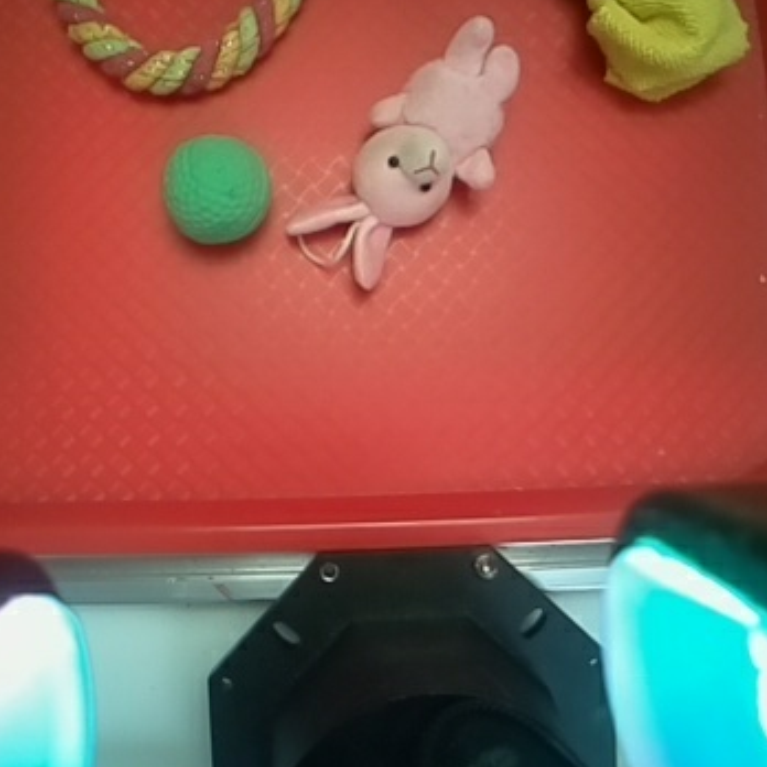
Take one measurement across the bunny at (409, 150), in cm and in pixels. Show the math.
Actual size ≈ 4.3 cm
Opposite edges: (373, 109), (448, 193)
Size in the image = √((448 - 373)² + (193 - 109)²) = 113 px
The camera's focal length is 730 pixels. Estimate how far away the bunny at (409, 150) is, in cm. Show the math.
Depth = focal length × actual size / size in the image = 730 × 4.3 / 113 = 27.8 cm
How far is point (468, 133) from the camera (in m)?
0.269
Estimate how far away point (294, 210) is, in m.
0.292
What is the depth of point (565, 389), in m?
0.287
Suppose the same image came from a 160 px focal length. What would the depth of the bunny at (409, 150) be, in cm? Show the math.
Depth = focal length × actual size / size in the image = 160 × 4.3 / 113 = 6.1 cm
